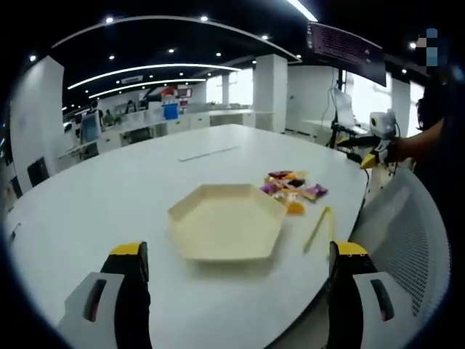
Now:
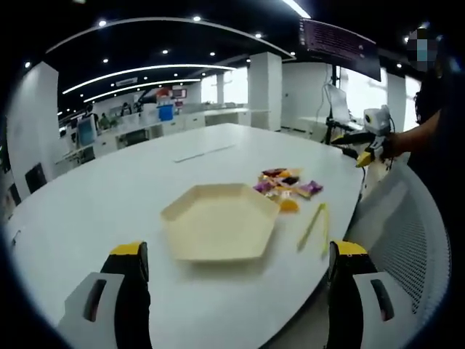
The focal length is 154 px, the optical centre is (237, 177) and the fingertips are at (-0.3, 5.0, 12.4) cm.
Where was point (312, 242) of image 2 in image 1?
[317, 245]
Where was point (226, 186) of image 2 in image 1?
[233, 186]
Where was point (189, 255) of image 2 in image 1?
[195, 254]
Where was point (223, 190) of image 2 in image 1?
[230, 190]
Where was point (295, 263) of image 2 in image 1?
[300, 265]
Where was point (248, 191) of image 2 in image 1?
[255, 192]
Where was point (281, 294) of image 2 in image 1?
[286, 295]
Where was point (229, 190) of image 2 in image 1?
[236, 191]
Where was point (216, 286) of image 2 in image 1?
[222, 285]
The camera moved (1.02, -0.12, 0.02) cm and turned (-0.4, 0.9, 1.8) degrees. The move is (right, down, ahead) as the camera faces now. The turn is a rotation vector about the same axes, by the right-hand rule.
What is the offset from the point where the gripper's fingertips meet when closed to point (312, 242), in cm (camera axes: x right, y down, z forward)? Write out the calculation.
Match in image 1: (317, 245)
Lens distortion: too large to triangulate
Estimated depth ≈ 23.2 cm
Right of the camera ≈ 13.3 cm
Down from the camera ≈ 11.6 cm
Offset = (right, down, depth) − fingertips = (13.3, 11.6, 23.2) − (-0.3, 5.0, 12.4) = (13.6, 6.6, 10.8) cm
Would the fingertips close on that exact spot? no
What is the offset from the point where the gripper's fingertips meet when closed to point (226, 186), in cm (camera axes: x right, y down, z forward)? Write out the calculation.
Match in image 1: (233, 186)
Lens distortion: small
Corrected for the turn = (233, 186) rotated by (0.4, -0.9, -1.8) degrees = (231, 185)
Shift in x = 231 − 226 = 5 px, too small to triangulate
Estimated depth ≈ 35.4 cm
Right of the camera = (x − centre x) × depth / focal length = (226 − 237) × 35.4 / 154 = -2.5 cm
Down from the camera = (y − centre y) × depth / focal length = (186 − 177) × 35.4 / 154 = 2.1 cm
Offset = (right, down, depth) − fingertips = (-2.5, 2.1, 35.4) − (-0.3, 5.0, 12.4) = (-2.2, -2.9, 23.0) cm
Would the fingertips close on that exact spot? no
